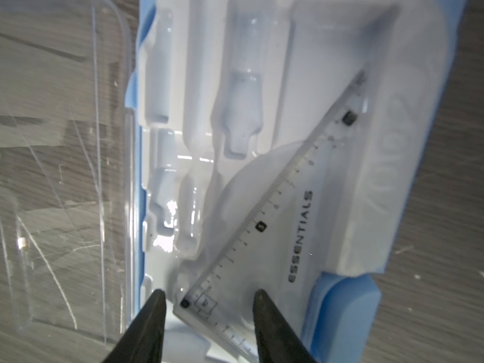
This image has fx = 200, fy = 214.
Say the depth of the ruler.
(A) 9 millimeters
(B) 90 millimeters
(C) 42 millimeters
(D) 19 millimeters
(B) 90 millimeters
